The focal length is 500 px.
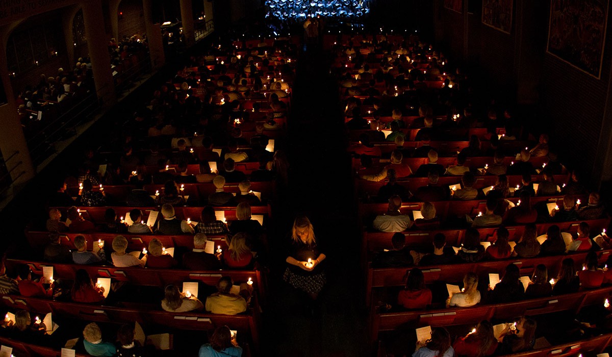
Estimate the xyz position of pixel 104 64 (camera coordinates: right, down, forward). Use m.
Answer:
(-6.55, -3.73, 16.25)

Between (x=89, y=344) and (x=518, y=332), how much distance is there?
196 inches

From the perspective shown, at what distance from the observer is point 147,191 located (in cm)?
945

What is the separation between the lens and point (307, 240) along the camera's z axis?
683cm

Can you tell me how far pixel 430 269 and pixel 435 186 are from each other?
232 centimetres

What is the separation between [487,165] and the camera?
10.3 metres

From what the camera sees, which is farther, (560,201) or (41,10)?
(41,10)

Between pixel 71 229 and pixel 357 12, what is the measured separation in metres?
28.7

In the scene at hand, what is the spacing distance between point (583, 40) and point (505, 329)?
8.22 metres

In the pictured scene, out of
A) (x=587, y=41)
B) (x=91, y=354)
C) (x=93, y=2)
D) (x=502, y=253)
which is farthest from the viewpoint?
(x=93, y=2)

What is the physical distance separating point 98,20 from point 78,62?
4.69 meters

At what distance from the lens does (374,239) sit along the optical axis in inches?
314

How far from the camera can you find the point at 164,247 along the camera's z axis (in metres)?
8.09

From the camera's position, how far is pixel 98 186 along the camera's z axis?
32.4ft

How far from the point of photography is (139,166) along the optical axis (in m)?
10.1

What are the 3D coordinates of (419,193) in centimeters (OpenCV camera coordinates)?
(204, 27, 894)

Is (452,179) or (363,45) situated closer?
(452,179)

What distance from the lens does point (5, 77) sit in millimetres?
10891

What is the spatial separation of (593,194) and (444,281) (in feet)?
9.73

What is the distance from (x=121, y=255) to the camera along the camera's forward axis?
286 inches

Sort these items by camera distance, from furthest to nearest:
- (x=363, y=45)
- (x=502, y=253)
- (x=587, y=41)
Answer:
(x=363, y=45) > (x=587, y=41) > (x=502, y=253)

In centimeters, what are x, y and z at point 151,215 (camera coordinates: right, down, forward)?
(-262, 64, 848)
